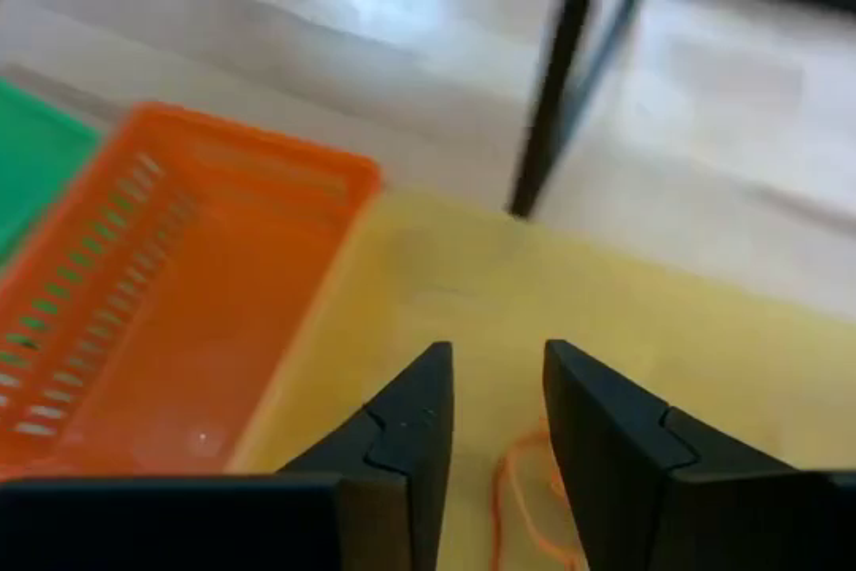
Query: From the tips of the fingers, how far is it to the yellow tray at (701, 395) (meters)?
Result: 0.142
